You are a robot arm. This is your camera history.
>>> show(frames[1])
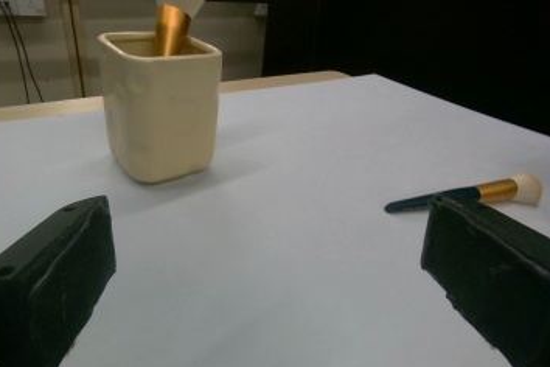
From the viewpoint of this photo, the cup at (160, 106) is 251 millimetres away.
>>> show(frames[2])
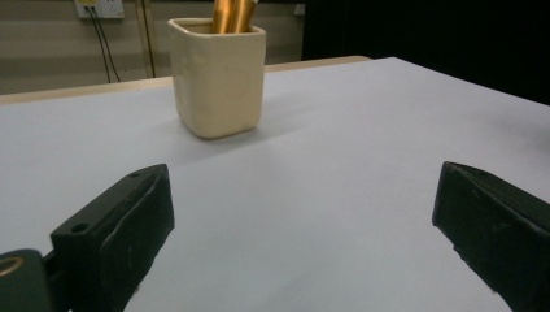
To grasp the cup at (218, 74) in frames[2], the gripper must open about 94 millimetres.
